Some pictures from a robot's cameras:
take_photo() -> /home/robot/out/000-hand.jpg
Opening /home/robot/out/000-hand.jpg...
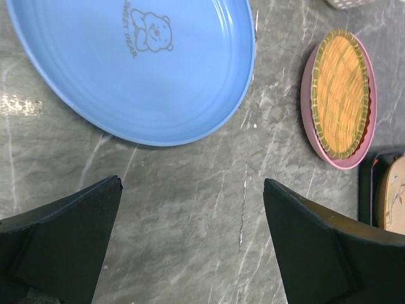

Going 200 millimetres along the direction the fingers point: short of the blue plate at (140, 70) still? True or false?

false

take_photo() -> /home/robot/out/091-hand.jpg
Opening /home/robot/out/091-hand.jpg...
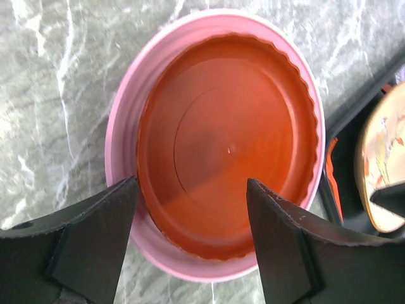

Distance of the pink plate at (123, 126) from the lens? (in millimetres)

147

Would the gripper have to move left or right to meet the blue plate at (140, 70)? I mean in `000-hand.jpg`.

left

